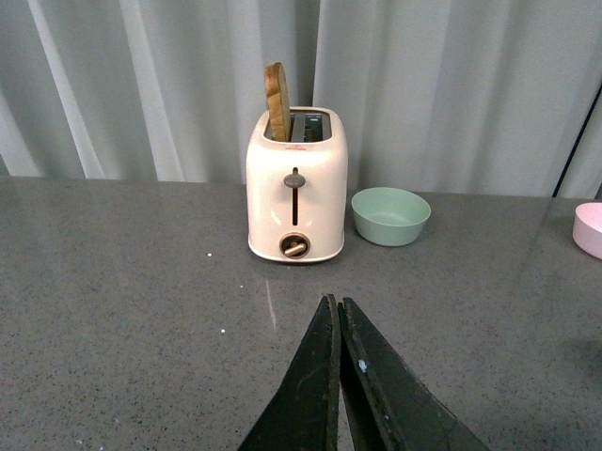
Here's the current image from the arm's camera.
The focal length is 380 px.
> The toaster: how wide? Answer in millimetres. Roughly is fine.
roughly 122 mm
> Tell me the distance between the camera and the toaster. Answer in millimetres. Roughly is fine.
roughly 420 mm
